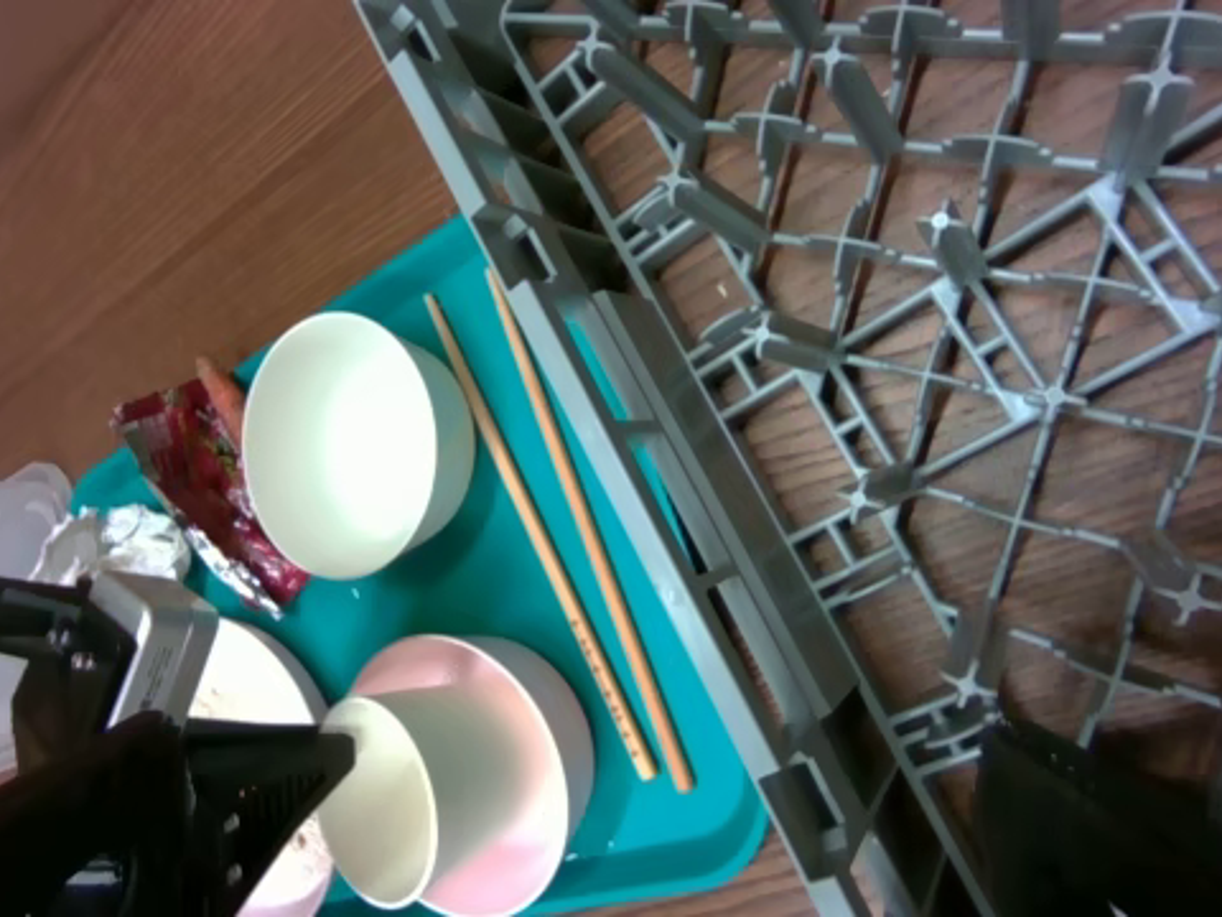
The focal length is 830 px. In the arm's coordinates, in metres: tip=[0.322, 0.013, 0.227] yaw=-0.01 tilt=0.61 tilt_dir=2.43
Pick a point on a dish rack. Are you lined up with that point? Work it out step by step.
Dish rack: at (1011, 340)
Where the gripper would land if lowered straight down: (879, 529)
Error right in the picture ≈ 0.040 m
Error up in the picture ≈ 0.064 m
Picture right, in the arm's axes = (cos(yaw), sin(yaw)) = (cos(-0.01), sin(-0.01)) = (1.000, -0.010)
Picture up, in the arm's axes = (-sin(yaw), cos(yaw)) = (0.010, 1.000)
Move = error right · picture right + error up · picture up = 0.040 · (1.000, -0.010) + 0.064 · (0.010, 1.000) = (0.041, 0.064) m
New position = tip + move = (0.322, 0.013) + (0.041, 0.064) = (0.363, 0.077) m
Distance to move = √(0.041² + 0.064²) = 0.076 m
Lined up (within 0.02 m)? 0.076 ≥ 0.02, so no
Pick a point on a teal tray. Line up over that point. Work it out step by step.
Teal tray: at (663, 844)
Where the gripper would land if lowered straight down: (879, 529)
Error right in the picture ≈ -0.085 m
Error up in the picture ≈ -0.142 m
Picture right, in the arm's axes = (cos(yaw), sin(yaw)) = (cos(-0.01), sin(-0.01)) = (1.000, -0.010)
Picture up, in the arm's axes = (-sin(yaw), cos(yaw)) = (0.010, 1.000)
Move = error right · picture right + error up · picture up = -0.085 · (1.000, -0.010) + (-0.142) · (0.010, 1.000) = (-0.086, -0.141) m
New position = tip + move = (0.322, 0.013) + (-0.086, -0.141) = (0.236, -0.128) m
Distance to move = √((-0.086)² + (-0.141)²) = 0.165 m
Lined up to begin with (within 0.02 m)? 0.165 ≥ 0.02, so no
